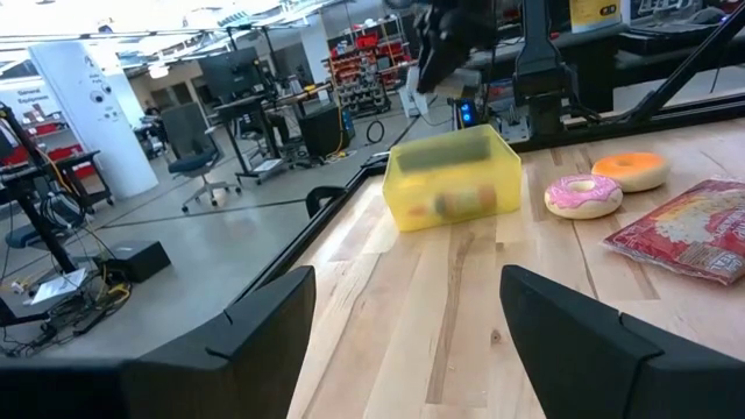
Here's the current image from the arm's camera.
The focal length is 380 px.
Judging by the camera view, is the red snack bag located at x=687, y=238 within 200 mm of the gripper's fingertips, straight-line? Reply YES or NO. NO.
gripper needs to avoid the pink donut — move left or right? Left.
